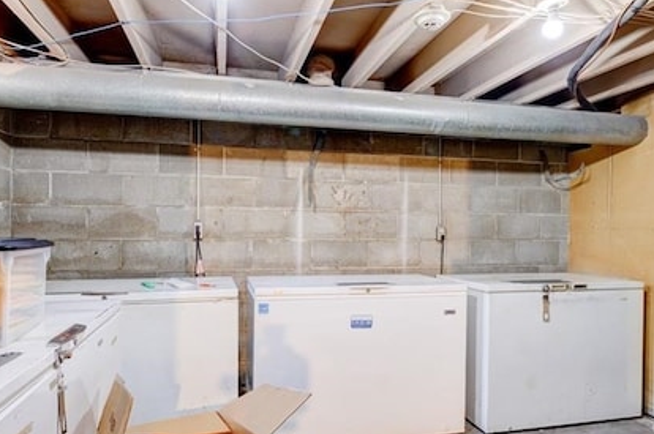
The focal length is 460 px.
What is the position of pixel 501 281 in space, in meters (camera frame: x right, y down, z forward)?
(1.11, 0.41, 2.86)

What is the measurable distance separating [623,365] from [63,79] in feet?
11.6

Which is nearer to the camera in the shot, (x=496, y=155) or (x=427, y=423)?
(x=427, y=423)

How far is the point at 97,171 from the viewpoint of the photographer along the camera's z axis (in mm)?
2926

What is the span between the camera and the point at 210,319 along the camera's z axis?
7.64 feet

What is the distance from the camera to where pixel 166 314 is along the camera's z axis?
2266mm

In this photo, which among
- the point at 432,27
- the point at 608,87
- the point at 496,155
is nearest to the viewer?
the point at 432,27

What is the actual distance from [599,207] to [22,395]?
3.55 metres

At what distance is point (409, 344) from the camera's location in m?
2.54

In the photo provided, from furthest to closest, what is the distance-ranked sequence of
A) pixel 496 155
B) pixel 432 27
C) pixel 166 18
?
pixel 496 155
pixel 166 18
pixel 432 27

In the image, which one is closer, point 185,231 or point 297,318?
point 297,318

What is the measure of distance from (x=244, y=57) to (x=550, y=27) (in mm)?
1752

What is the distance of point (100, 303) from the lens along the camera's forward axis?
1.93 m

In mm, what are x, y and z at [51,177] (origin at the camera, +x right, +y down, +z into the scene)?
(-1658, -231, 2871)

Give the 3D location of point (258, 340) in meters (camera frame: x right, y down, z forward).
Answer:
(-0.35, 0.64, 2.38)

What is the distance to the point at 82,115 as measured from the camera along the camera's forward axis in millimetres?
2898

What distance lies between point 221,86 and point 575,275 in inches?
107

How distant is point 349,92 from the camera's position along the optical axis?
2.57 m

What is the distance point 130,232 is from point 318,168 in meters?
1.28

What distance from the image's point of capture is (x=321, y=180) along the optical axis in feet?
10.5

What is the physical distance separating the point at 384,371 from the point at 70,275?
1975 millimetres

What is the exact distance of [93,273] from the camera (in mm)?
2888

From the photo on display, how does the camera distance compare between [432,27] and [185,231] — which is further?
[185,231]
